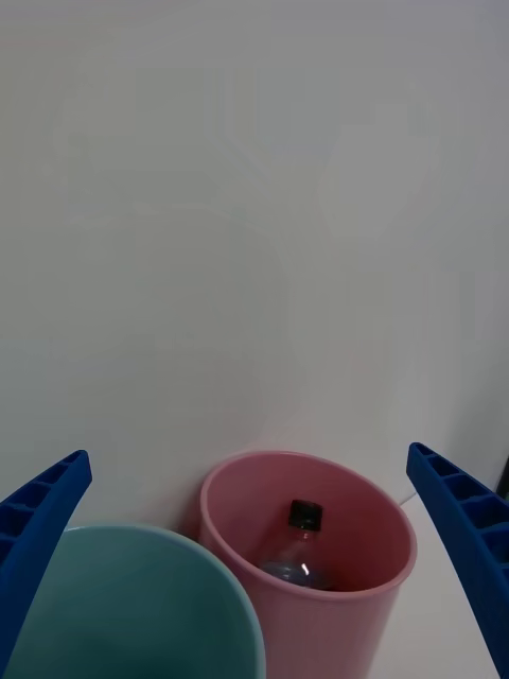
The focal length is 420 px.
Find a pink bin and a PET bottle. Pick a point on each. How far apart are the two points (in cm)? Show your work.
Pink bin: pixel (349, 615), depth ≈ 25.8 cm
PET bottle: pixel (300, 544), depth ≈ 40.9 cm
Gap across the image ≈ 3.2 cm
Depth gap = 40.9 - 25.8 = 15.1 cm
Straight-line distance = sqrt(gap across the image^2 + depth gap^2) = sqrt(3.2^2 + 15.1^2) = 15.4 cm
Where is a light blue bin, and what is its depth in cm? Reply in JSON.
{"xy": [137, 604], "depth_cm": 26.6}
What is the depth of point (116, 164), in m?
0.227
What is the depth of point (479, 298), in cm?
66.7
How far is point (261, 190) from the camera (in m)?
0.303
